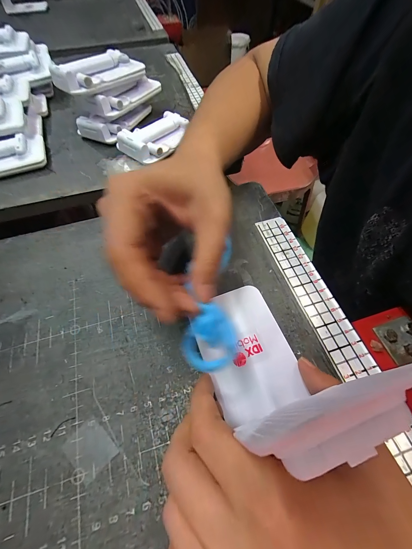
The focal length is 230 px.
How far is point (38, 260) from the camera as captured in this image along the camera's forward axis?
230 mm

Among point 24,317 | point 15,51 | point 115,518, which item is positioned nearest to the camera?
point 115,518

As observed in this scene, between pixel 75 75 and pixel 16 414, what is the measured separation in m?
0.368

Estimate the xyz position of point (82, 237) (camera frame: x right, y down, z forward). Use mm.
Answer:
(-133, -40, 244)

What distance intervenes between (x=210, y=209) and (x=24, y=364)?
0.191 metres

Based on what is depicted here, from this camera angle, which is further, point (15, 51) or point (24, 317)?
point (15, 51)

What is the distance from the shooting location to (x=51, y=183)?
290mm

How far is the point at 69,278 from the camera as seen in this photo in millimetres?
220

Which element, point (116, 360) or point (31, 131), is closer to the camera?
point (116, 360)

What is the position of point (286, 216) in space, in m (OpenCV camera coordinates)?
(0.461, -0.333, 1.302)

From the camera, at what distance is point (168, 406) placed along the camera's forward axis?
16.5 centimetres

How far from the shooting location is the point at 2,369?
0.180 metres

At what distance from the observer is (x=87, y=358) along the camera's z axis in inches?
7.21

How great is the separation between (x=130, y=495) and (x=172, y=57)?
68.4 cm

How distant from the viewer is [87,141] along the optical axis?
1.089ft

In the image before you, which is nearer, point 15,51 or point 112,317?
point 112,317

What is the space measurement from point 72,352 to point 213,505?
0.485 ft

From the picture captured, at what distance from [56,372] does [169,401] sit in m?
0.093

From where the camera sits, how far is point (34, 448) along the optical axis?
15.5 centimetres

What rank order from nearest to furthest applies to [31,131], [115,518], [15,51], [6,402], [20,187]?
1. [115,518]
2. [6,402]
3. [20,187]
4. [31,131]
5. [15,51]

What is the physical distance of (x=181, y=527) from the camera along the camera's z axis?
0.104 metres

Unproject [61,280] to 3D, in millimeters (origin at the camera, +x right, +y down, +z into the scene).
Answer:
(-139, 6, 219)

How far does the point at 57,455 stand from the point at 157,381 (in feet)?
0.252
